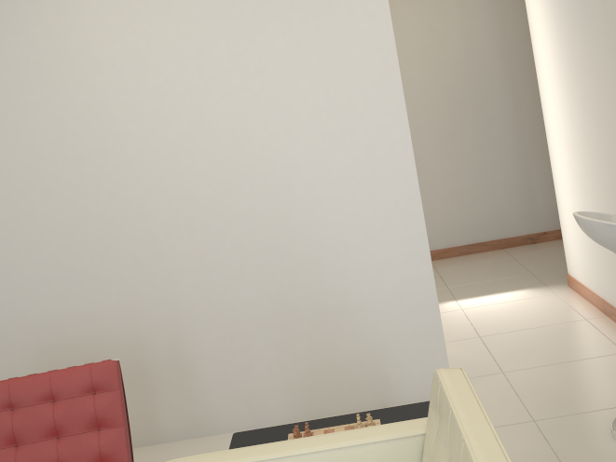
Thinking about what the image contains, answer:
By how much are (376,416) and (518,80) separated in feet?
16.7

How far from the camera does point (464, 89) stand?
770 centimetres

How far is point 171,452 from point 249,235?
1.21m

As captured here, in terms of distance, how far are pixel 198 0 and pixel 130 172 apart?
99cm

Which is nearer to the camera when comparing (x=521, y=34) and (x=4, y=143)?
(x=4, y=143)

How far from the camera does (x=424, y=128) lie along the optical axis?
7.76m

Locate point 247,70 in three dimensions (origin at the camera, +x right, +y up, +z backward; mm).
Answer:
(-322, 852, -4323)

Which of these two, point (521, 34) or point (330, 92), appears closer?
point (330, 92)

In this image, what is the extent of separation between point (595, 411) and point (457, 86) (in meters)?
4.24

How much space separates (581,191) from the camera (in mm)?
5475

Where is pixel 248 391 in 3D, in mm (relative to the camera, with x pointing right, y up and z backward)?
(-322, -862, -4600)

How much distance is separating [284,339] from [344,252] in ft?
1.87

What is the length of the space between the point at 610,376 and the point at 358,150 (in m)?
1.79

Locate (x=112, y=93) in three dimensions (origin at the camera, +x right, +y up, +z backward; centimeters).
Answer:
(-104, 73, -436)

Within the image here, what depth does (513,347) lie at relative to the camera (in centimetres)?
516

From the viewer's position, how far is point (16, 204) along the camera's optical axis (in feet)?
14.6

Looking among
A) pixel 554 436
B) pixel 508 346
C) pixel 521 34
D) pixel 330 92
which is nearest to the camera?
pixel 554 436

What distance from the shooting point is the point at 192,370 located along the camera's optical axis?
15.1ft

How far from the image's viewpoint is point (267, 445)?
8.09ft

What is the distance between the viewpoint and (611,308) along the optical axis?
17.4 feet

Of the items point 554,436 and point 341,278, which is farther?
point 341,278

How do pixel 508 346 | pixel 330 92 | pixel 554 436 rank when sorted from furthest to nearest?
1. pixel 508 346
2. pixel 330 92
3. pixel 554 436

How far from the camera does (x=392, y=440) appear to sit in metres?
2.38
